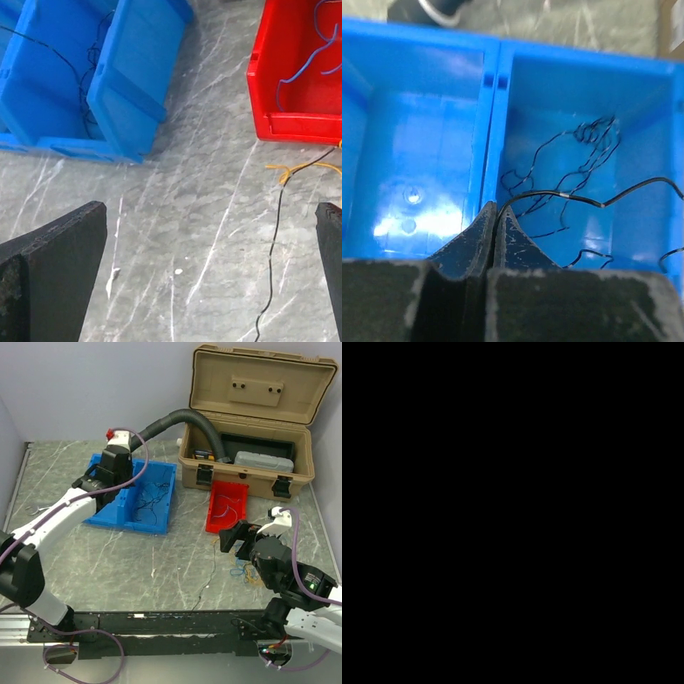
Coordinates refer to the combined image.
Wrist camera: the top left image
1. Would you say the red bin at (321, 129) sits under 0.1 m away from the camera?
No.
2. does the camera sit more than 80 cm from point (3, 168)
No.
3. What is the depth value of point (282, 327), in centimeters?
31.7 cm.
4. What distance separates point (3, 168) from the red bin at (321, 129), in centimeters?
46.6 cm.
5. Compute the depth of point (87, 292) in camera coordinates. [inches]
5.3 in.
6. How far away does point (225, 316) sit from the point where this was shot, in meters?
0.347 m.
